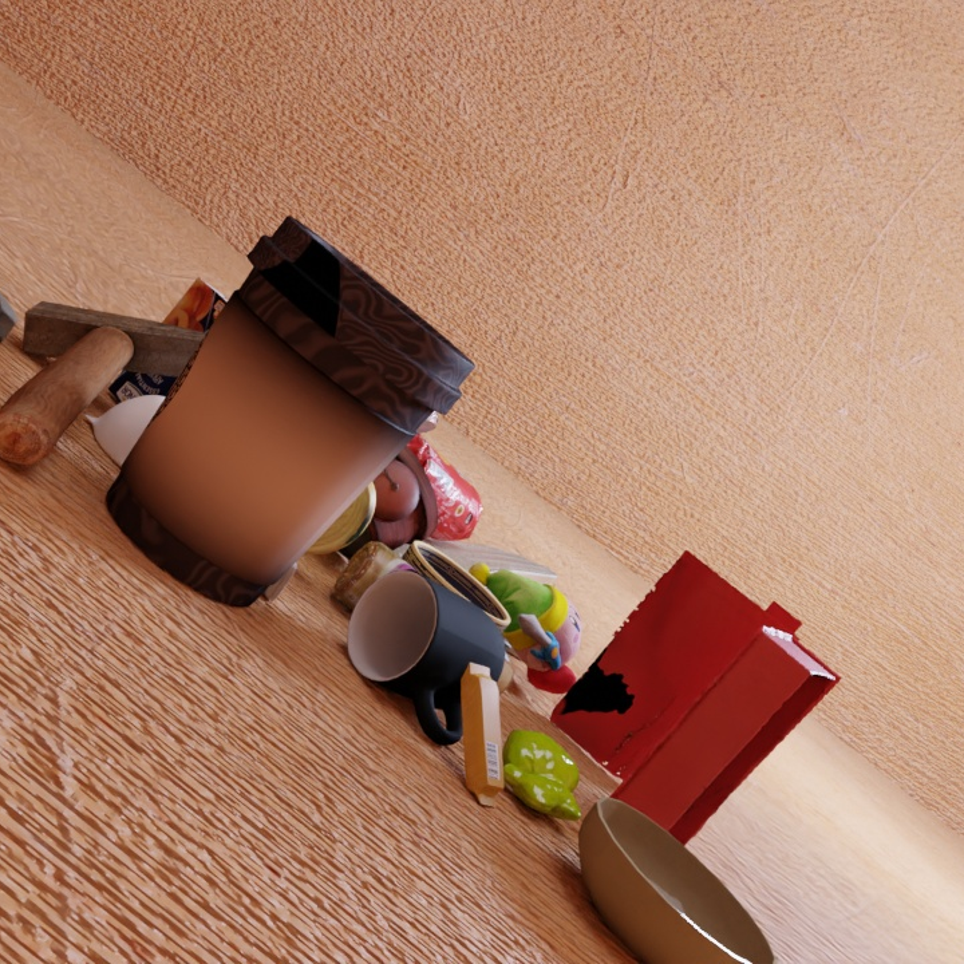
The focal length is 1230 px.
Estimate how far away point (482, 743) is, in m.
0.849
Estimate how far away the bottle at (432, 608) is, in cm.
102.2
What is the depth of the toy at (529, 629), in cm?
119.0
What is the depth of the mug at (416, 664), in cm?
90.7
